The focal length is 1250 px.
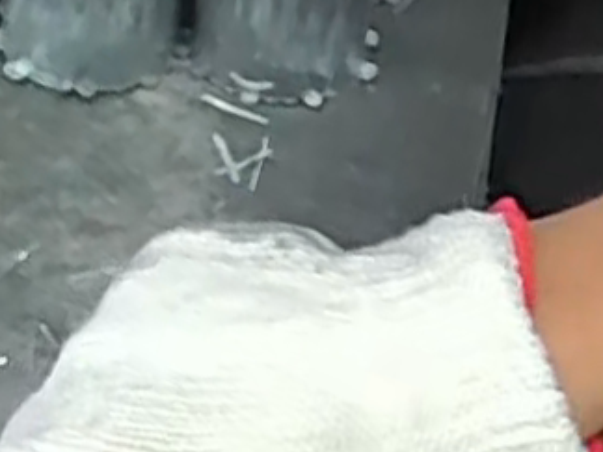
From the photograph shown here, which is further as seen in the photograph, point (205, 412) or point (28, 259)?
point (28, 259)

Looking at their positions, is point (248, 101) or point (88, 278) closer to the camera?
point (88, 278)

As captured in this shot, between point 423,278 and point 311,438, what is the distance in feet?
0.15

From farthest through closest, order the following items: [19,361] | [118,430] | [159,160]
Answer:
[159,160], [19,361], [118,430]

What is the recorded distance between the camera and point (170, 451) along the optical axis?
252 millimetres

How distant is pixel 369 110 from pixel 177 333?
389 mm

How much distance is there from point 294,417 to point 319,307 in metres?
0.03

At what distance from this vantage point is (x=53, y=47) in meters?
0.60

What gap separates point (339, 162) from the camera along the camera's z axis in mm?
617

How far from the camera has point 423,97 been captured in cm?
65.6

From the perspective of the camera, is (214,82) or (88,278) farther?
(214,82)

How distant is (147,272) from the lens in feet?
0.95

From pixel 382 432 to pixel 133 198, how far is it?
332 millimetres

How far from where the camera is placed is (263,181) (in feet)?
1.93

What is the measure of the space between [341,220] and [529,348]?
33.5 cm

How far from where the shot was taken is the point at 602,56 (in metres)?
0.86

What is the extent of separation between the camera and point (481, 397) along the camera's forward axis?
0.26 meters

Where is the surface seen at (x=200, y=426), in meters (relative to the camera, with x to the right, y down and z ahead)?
(-0.020, 0.040, 0.254)

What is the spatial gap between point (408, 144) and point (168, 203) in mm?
136

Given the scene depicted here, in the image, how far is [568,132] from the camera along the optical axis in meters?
0.88

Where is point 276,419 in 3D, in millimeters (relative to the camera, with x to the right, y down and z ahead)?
(-5, 39, 256)

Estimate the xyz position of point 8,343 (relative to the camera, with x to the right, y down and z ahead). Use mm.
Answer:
(-119, 47, 508)

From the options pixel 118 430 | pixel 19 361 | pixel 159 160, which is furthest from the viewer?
pixel 159 160
